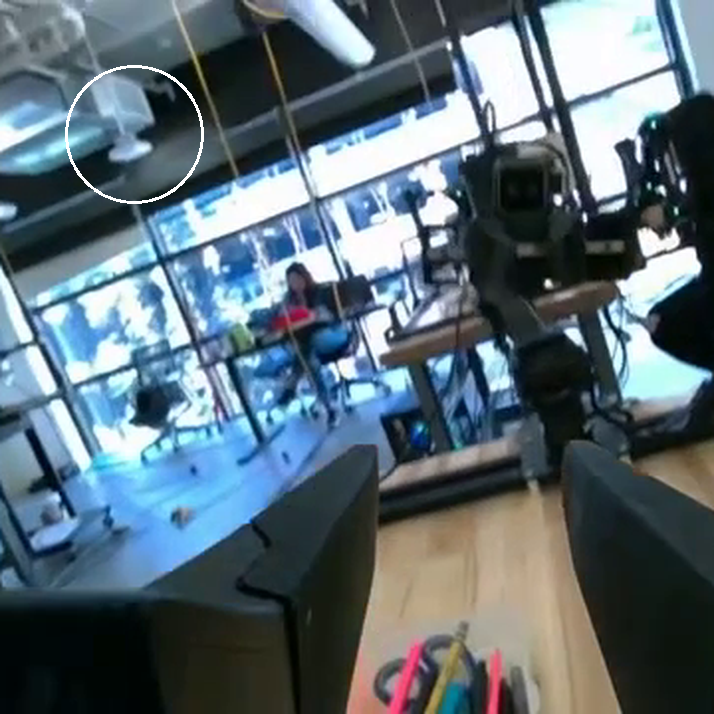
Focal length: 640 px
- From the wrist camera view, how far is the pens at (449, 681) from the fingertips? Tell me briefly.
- Distance from the fingertips to the pens at (449, 681): 37.6 centimetres.
